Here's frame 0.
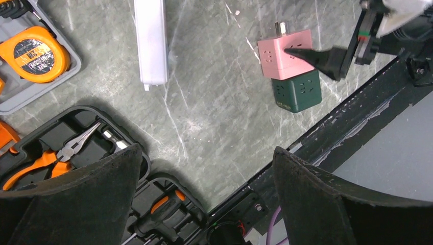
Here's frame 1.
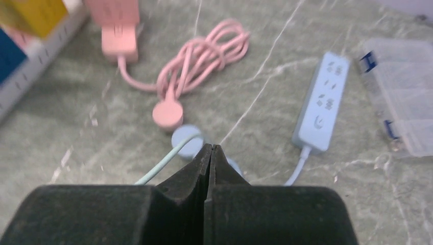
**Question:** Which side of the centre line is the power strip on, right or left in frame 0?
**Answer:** left

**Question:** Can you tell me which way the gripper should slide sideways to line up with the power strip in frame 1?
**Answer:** right

